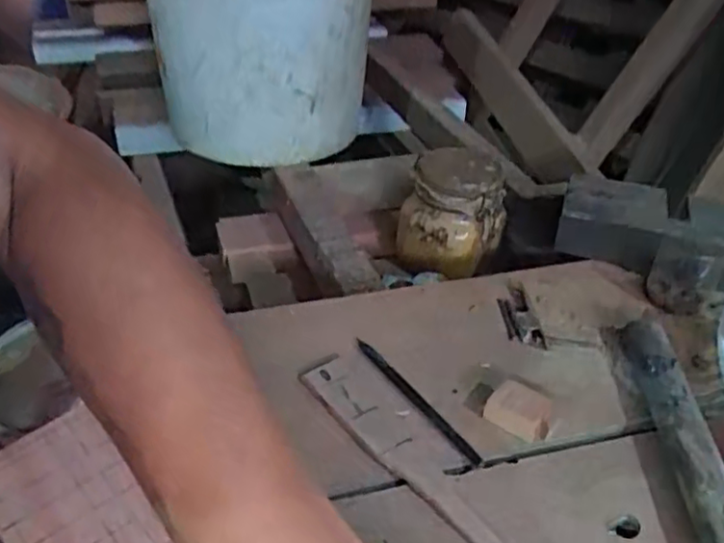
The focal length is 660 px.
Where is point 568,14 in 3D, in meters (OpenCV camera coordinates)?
(0.408, -0.507, 1.310)

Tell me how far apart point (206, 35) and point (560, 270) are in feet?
1.567

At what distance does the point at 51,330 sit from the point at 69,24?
135.5cm

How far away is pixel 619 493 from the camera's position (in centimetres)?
43.1

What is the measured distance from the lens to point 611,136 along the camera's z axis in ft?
3.592

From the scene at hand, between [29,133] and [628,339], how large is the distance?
0.446 metres

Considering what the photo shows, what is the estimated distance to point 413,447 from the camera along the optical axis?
44.3 centimetres

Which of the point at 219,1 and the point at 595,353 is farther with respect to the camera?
the point at 219,1

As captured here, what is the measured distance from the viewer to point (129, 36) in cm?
134.3

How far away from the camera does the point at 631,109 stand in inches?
38.52

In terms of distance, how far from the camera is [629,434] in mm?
467

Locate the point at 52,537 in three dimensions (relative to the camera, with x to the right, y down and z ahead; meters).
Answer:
(-0.159, 0.137, 0.341)

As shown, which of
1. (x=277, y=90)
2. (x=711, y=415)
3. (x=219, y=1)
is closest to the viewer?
(x=711, y=415)

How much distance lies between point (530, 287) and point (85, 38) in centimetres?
120.4

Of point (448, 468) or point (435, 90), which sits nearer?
point (448, 468)

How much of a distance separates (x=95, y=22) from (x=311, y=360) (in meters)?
1.158

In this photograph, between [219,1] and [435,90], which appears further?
[435,90]

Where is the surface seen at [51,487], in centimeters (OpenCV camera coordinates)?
(-17.1, 11.9, 36.5)

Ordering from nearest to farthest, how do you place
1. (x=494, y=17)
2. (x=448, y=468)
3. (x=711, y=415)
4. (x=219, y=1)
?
(x=448, y=468), (x=711, y=415), (x=219, y=1), (x=494, y=17)

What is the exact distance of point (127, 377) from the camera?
0.802 feet

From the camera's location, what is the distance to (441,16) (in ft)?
5.700

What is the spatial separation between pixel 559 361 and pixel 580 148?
0.794 metres

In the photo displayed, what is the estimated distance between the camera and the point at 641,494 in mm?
431
